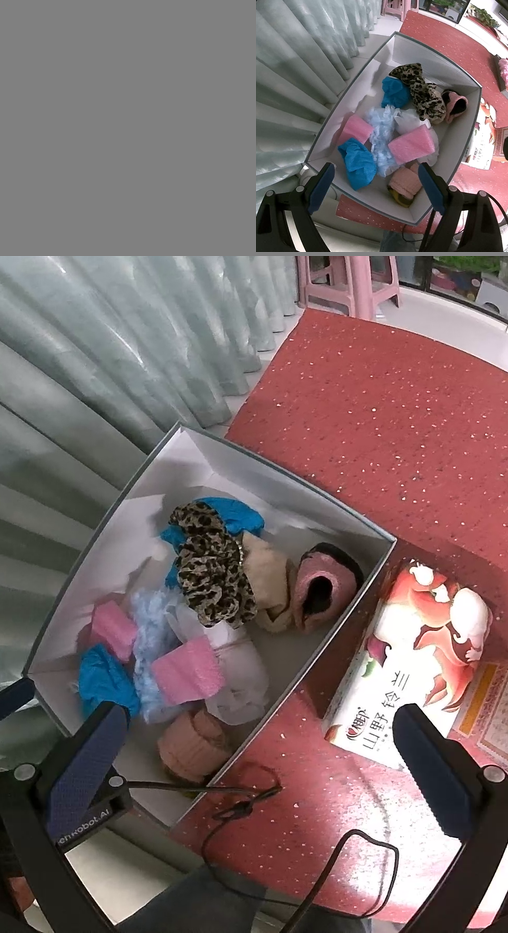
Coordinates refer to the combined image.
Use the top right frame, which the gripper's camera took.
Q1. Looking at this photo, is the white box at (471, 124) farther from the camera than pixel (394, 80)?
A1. No.

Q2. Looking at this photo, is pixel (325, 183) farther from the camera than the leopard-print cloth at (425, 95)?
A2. No.

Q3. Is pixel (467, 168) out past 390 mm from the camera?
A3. No.

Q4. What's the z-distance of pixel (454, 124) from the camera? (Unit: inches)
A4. 8.2 in.

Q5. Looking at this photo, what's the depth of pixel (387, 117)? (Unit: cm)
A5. 19.8 cm.

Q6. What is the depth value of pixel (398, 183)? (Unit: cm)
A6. 18.4 cm.

